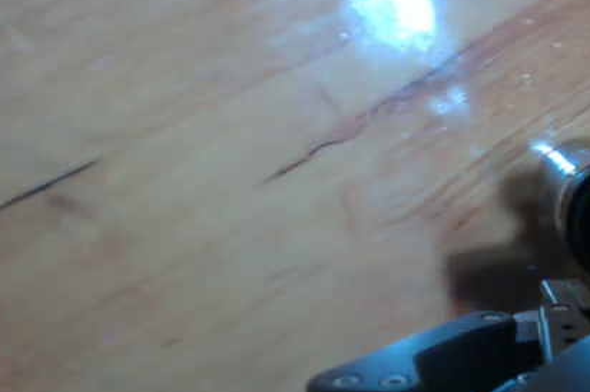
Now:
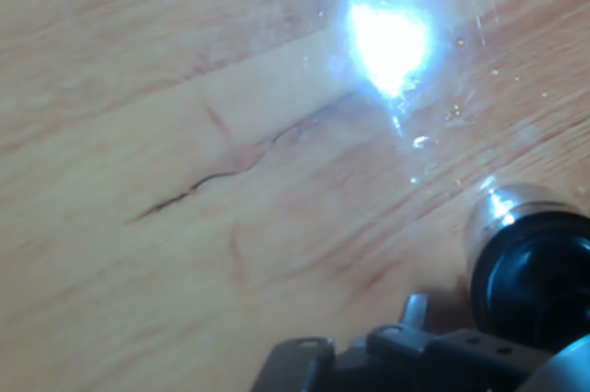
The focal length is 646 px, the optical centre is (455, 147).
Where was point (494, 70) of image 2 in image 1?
[557, 43]
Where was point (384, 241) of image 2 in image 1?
[470, 190]
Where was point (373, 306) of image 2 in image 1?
[464, 244]
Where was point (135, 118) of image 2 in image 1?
[259, 99]
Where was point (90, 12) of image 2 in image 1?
[214, 11]
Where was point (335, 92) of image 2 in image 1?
[423, 69]
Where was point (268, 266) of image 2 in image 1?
[376, 216]
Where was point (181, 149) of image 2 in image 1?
[298, 123]
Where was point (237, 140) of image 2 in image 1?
[344, 113]
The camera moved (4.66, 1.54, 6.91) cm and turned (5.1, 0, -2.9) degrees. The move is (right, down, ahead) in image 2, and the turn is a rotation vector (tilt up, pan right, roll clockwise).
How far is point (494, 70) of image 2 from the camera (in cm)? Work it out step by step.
Same point in image 1: (557, 43)
Lens distortion: small
Corrected for the turn = (557, 43) rotated by (-5.1, 0, 2.9) degrees = (560, 107)
Parallax in x = 560 - 494 = 66 px
Pixels from centre = 560 - 455 = 105 px
Depth = (focal length * move right - pixels from centre * move ahead) / parallax = (646 * 4.66 - 105 * 6.91) / 66 = (3010.36 - 725.55) / 66 = 2284.81 / 66 = 34.6 cm
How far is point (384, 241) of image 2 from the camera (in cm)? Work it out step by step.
Same point in image 1: (470, 190)
Lens distortion: small
Corrected for the turn = (470, 190) rotated by (-5.1, 0, 2.9) degrees = (466, 249)
Parallax in x = 466 - 384 = 82 px
Pixels from centre = 466 - 455 = 11 px
Depth = (focal length * move right - pixels from centre * move ahead) / parallax = (646 * 4.66 - 11 * 6.91) / 82 = (3010.36 - 76.01) / 82 = 2934.35 / 82 = 35.8 cm
